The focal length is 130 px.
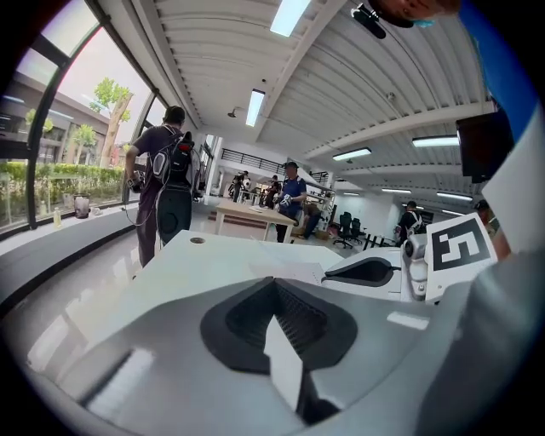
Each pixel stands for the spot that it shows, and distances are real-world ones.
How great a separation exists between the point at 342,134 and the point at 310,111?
1065mm

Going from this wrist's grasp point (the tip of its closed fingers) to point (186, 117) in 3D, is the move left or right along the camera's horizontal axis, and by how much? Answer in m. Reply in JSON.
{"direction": "left", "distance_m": 2.282}

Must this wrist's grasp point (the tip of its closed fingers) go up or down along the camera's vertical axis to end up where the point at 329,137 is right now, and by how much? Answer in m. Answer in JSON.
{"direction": "up", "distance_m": 2.268}

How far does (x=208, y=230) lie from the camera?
2807 mm

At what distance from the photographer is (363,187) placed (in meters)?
5.226

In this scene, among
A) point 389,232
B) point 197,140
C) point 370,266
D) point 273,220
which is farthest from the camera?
point 389,232

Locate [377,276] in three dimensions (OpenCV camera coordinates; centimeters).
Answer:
(14.5, 8.0, 13.8)

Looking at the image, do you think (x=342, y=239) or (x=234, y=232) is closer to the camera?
(x=234, y=232)

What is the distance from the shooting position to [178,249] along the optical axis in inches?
13.93

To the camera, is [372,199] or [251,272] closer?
[251,272]

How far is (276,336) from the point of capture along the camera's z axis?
0.598 feet

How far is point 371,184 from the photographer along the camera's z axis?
16.457ft

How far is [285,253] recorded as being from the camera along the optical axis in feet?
1.842

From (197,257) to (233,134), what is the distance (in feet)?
15.571

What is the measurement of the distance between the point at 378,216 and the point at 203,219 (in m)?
7.003

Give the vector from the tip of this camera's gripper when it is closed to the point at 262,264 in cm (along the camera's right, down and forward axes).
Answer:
(-3.8, 10.5, 31.3)

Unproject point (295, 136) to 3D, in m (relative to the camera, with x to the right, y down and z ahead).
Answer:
(0.718, -2.468, 3.530)

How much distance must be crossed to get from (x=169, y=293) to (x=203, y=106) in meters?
4.140

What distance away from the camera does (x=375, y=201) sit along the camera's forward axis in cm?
511.7

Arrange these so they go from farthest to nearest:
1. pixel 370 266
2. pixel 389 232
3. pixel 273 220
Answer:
pixel 389 232, pixel 273 220, pixel 370 266

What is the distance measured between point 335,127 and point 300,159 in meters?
2.248

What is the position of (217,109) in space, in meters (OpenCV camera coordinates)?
(-1.413, -2.847, 2.661)

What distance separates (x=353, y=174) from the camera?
463.5 centimetres

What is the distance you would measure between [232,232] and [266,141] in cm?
339.5

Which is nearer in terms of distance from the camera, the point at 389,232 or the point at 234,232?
the point at 234,232

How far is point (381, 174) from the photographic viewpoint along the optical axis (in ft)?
12.266

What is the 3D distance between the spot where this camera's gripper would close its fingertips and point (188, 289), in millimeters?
241
